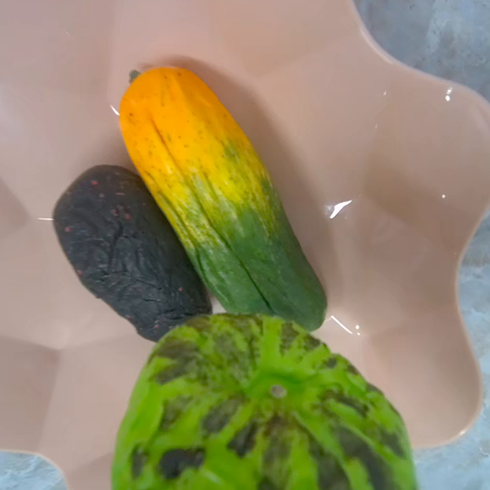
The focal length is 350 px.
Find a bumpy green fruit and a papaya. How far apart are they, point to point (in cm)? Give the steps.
Bumpy green fruit: pixel (266, 473), depth ≈ 6.0 cm
Papaya: pixel (219, 198), depth ≈ 14.1 cm
Difference in the image plane ≈ 6.8 cm
Depth difference = 14.1 - 6.0 = 8.1 cm
Straight-line distance = √(difference in the image plane² + depth difference²) = √(6.8² + 8.1²) = 10.6 cm
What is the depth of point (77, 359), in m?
0.197
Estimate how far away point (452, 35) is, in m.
0.167
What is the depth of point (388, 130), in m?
0.138
